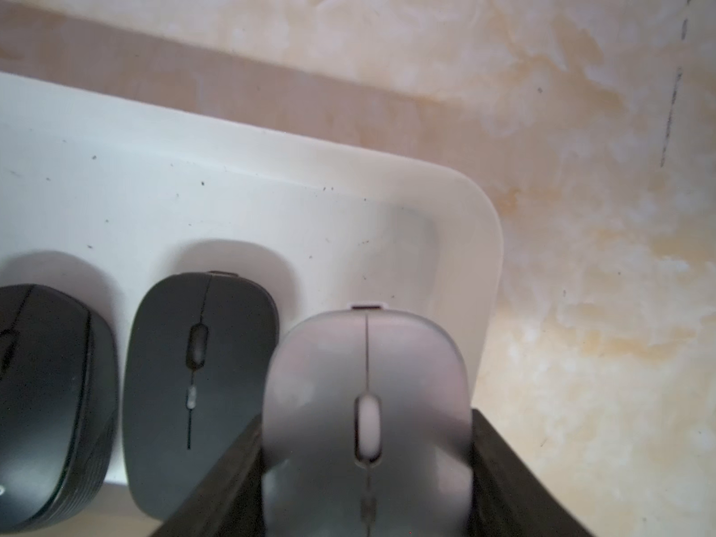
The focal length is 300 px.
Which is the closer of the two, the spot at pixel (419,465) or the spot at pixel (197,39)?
spot at pixel (419,465)
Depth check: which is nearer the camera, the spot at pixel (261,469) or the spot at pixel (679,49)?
spot at pixel (261,469)
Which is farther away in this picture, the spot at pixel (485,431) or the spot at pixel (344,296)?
spot at pixel (344,296)
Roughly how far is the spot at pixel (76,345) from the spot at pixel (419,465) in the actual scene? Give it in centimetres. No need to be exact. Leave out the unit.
14
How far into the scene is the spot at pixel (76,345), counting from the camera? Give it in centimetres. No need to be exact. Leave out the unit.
12
